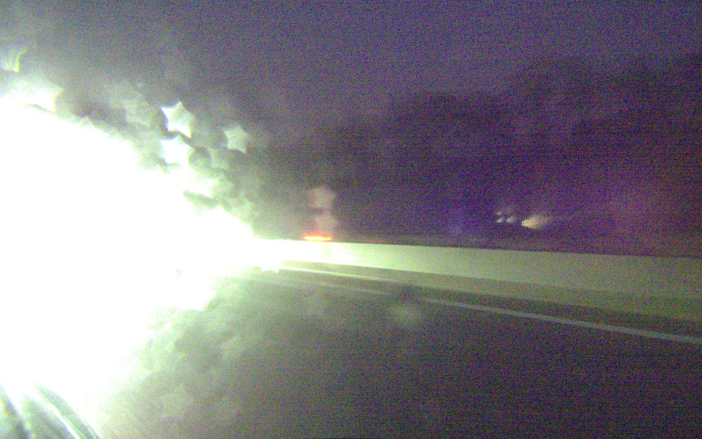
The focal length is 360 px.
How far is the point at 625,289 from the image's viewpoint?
5953 millimetres

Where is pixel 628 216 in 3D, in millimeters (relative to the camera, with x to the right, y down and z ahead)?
(21470, -173, 27673)

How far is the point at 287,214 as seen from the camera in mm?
58522

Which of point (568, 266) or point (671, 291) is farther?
point (568, 266)

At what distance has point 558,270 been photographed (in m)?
6.63

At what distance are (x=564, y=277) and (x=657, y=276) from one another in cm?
128

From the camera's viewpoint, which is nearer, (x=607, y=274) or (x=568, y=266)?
(x=607, y=274)

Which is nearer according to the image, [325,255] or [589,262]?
[589,262]

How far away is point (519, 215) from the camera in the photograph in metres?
34.1

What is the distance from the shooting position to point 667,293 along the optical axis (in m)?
5.64

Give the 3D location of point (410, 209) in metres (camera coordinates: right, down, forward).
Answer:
(7.36, -0.96, 41.25)

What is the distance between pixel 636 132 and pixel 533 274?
116 feet

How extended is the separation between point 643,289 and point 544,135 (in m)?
33.1

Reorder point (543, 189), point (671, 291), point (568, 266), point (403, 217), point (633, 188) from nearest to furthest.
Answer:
point (671, 291) → point (568, 266) → point (633, 188) → point (543, 189) → point (403, 217)

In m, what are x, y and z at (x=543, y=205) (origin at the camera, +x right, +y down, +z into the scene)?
(17.32, -1.13, 32.00)

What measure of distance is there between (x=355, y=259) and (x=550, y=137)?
1225 inches

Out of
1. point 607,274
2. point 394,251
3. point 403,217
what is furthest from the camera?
point 403,217

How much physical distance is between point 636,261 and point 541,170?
32.1 m

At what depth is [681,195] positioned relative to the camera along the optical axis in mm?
26521

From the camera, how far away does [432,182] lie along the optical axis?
4293 centimetres

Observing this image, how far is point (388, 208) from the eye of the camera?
156ft

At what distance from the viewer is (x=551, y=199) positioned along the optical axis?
3408 cm

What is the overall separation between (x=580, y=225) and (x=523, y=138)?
47.7 feet
